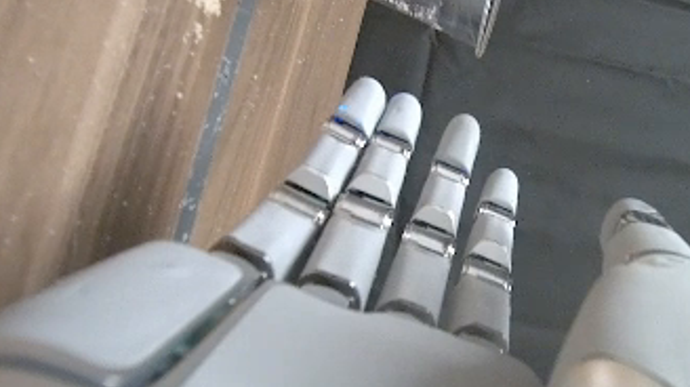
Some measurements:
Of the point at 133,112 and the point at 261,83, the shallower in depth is the point at 133,112.
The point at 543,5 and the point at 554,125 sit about 5.1 in from each other.
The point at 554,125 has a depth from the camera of 19.7 in.
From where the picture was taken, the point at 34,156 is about 6.4 in away.
